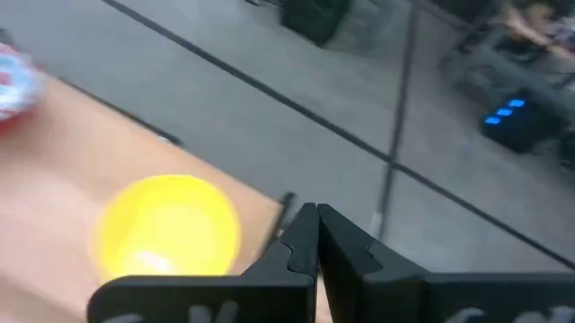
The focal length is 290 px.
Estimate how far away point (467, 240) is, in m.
1.930
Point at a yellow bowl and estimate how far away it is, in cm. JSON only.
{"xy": [169, 225], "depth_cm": 29.6}
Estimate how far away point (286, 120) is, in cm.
197.4
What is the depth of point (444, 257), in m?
1.776
